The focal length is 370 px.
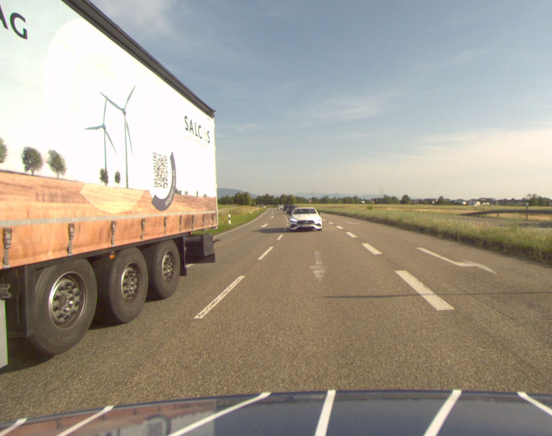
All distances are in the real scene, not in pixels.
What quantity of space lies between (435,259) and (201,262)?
6.34 m

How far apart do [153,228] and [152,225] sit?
182 mm

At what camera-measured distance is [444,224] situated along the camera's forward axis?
17270 mm

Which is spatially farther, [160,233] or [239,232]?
[239,232]

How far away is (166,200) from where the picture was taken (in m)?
6.66

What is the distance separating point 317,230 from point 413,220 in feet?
19.1

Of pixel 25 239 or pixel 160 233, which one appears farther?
pixel 160 233

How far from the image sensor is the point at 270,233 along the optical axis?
72.4 ft

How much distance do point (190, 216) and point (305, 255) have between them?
5289 millimetres

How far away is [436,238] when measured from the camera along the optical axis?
50.0ft

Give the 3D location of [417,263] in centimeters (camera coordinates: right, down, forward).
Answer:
(379, 122, 947)

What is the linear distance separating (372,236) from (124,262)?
13807mm

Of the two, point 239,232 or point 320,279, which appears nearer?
point 320,279

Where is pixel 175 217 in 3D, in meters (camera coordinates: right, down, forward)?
(-1.76, -0.02, 7.04)

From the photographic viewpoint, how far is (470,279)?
7.33 meters

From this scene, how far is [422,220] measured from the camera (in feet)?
64.4

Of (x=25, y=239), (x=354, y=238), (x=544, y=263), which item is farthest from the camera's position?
(x=354, y=238)

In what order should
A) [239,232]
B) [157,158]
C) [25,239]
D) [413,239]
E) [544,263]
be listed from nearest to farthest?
[25,239]
[157,158]
[544,263]
[413,239]
[239,232]

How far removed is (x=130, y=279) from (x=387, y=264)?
249 inches

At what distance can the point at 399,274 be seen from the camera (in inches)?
327

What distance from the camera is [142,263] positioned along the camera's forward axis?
6.39 metres

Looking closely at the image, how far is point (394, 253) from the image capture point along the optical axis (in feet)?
37.7

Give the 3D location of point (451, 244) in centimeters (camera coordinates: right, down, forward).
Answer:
(661, 100, 1319)
